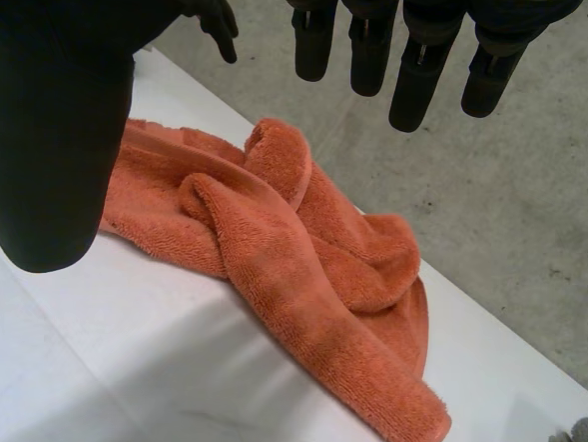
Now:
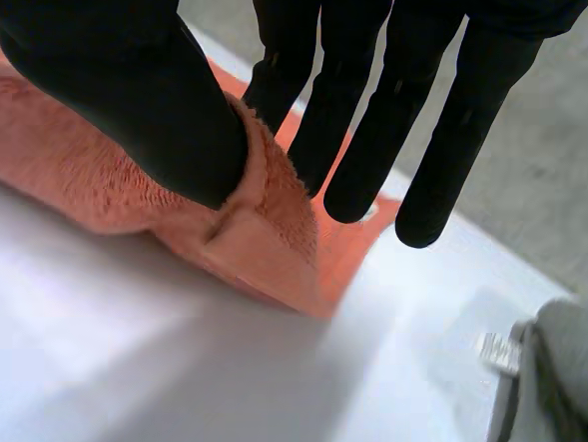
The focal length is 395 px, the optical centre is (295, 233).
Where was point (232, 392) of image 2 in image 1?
out of view
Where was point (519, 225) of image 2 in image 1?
[535, 319]
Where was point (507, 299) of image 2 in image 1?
[538, 406]
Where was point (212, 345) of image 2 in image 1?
out of view
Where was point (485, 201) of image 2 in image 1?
[503, 294]
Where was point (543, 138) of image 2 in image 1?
[558, 243]
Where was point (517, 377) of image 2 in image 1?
out of view
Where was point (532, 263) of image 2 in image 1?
[546, 355]
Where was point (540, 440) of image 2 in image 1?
out of view
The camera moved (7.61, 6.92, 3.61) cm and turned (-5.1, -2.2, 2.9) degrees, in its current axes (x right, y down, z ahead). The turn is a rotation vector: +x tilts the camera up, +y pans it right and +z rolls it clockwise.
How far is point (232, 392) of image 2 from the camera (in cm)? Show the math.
Match in image 1: out of view, so can't triangulate
Depth by eye: about 16.7 cm
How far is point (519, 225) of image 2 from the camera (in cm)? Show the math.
Match in image 1: (535, 319)
Lens distortion: small
Corrected for the turn = (535, 319) rotated by (5.1, 2.2, -2.9) degrees = (556, 272)
Shift in y = 272 - 225 = 47 px
Pixels from centre = 272 - 233 = 39 px
Depth = (focal length * move down - pixels from centre * move ahead) / shift = (395 * 6.92 - 39 * 3.61) / 47 = (2733.4 - 140.79) / 47 = 2592.61 / 47 = 55.2 cm
